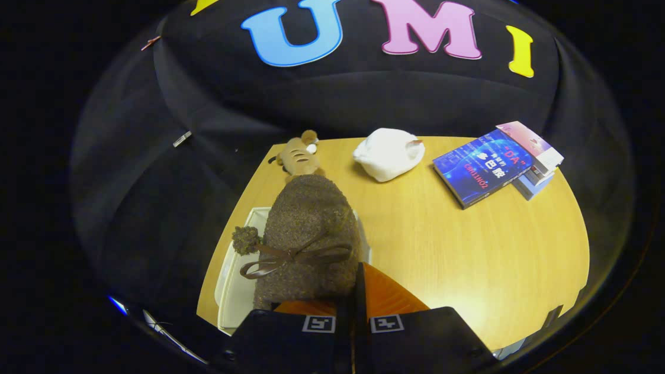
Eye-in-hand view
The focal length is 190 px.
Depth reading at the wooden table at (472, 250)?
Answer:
Roughly 314 mm.
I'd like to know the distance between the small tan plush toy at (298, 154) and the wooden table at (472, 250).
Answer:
Roughly 543 mm.
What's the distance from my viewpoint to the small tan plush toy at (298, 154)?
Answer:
Roughly 569 mm.
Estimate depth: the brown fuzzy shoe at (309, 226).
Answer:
Roughly 134 mm.
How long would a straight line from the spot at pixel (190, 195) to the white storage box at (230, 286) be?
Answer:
Roughly 678 mm.
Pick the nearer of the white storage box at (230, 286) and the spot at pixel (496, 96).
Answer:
The white storage box at (230, 286).
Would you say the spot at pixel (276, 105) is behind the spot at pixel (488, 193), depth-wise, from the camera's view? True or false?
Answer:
True.
